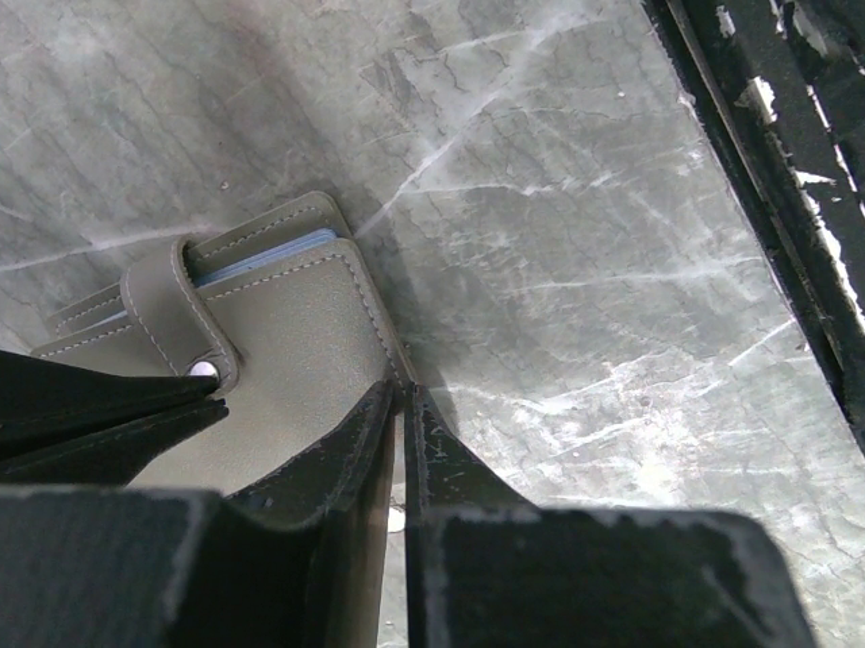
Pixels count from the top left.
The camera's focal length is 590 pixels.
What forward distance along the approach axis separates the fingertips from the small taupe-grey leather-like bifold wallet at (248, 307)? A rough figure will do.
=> About 0.02m.
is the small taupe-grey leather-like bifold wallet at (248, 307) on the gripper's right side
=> no
